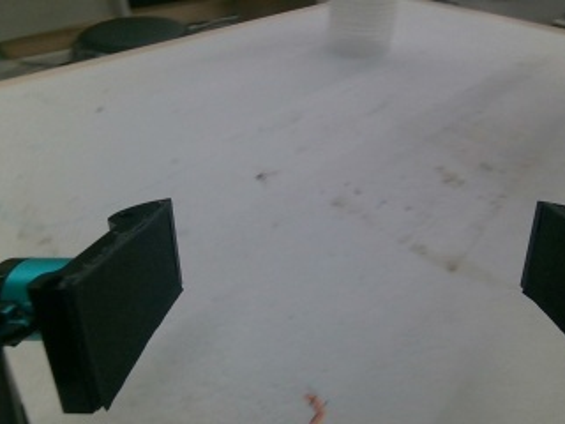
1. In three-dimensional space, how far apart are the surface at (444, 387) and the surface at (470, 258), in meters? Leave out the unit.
0.071
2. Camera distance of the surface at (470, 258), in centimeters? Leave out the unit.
18.2
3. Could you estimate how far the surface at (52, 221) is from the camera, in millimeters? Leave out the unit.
209
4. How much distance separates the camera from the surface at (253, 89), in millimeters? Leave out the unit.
335
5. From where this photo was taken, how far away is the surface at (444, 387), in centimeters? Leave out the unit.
13.5
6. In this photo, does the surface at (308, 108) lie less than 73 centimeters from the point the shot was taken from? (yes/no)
yes
